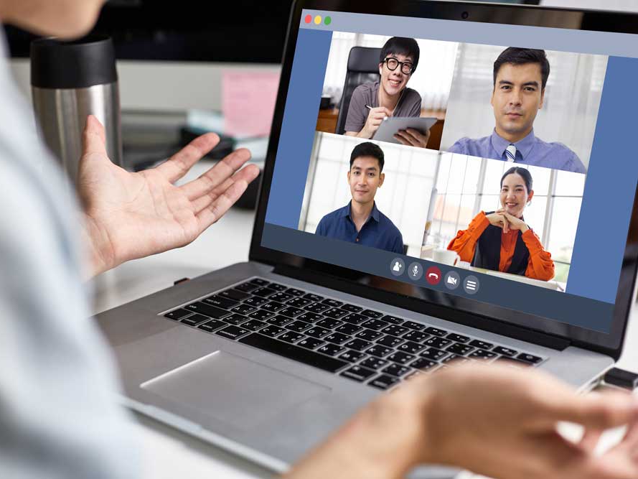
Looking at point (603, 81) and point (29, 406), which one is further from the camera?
point (603, 81)

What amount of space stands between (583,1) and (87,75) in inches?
27.3

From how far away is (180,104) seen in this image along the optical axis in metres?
1.58

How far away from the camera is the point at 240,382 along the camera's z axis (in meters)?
0.53

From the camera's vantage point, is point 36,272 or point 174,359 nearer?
point 36,272

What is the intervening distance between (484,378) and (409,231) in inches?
13.6

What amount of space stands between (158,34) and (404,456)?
1279mm

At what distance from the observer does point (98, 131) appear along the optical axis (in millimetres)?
773

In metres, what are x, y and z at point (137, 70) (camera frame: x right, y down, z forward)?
(-0.42, -0.39, 1.55)

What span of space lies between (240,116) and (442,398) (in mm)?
982

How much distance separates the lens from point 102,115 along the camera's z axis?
0.93 metres

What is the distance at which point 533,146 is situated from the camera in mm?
616

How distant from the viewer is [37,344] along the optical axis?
0.74ft

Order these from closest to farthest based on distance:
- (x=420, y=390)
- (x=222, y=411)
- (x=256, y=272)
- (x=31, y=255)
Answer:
(x=31, y=255) → (x=420, y=390) → (x=222, y=411) → (x=256, y=272)

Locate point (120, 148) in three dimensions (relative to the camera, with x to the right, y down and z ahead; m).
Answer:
(-0.29, -0.13, 0.98)

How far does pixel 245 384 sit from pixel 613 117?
392mm

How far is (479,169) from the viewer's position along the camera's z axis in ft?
2.11

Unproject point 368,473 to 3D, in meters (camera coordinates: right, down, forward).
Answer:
(0.02, 0.12, 0.33)

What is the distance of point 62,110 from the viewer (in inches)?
35.8

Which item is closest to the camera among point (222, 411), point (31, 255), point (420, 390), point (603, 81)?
point (31, 255)

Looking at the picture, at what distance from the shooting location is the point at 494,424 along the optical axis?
0.34 m

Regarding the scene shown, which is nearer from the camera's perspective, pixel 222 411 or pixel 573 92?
pixel 222 411

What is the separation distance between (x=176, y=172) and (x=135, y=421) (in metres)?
0.39
